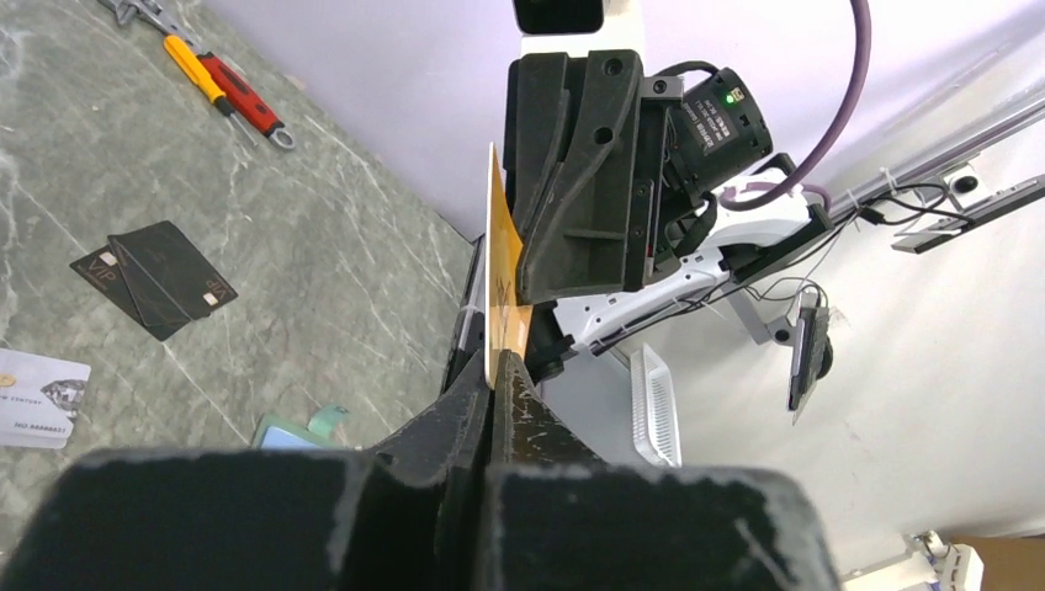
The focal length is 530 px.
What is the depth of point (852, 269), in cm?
111.7
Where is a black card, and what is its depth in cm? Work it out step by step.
Location: (179, 288)
Endpoints: (128, 289), (203, 257)
Size in the image = √((203 - 128)² + (289 - 257)²) = 82 px
True size ≈ 6.7 cm
Distance = focal length × true size / size in the image = 530 × 6.7 / 82 = 43.3 cm
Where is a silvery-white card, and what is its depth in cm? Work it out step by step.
Location: (41, 381)
Endpoints: (40, 436), (45, 357)
Size in the image = √((45 - 40)² + (436 - 357)²) = 79 px
True size ≈ 5.3 cm
Distance = focal length × true size / size in the image = 530 × 5.3 / 79 = 35.6 cm
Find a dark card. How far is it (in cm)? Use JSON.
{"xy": [96, 267], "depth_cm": 41.1}
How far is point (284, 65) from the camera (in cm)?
74.5
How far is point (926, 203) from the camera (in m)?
0.75
